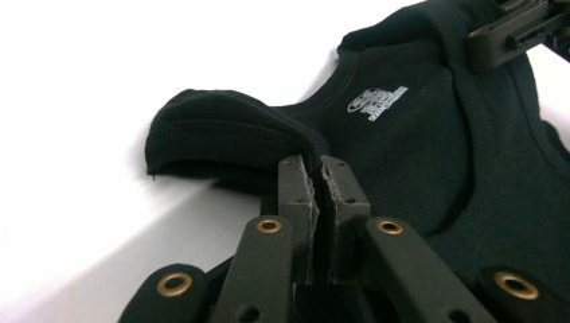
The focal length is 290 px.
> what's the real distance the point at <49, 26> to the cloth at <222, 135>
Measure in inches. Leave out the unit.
5.6
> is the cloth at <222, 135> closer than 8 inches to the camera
Yes
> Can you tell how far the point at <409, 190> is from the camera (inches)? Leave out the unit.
6.3
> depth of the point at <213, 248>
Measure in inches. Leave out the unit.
5.2
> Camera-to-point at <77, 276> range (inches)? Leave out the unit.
4.4
